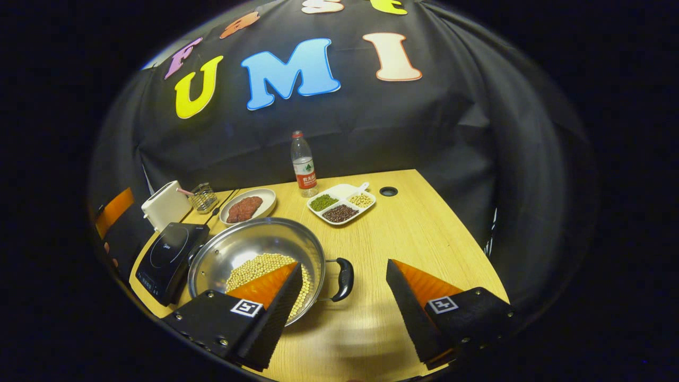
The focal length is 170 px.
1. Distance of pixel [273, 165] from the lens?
61.0 centimeters
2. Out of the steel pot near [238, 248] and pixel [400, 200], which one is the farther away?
pixel [400, 200]
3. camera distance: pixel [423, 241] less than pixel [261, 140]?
yep
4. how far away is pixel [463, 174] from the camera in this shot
52.6 centimeters
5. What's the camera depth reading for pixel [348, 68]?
41.5 centimeters
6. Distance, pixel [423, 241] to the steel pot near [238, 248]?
38.8 centimeters
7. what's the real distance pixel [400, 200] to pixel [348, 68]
51.2 centimeters
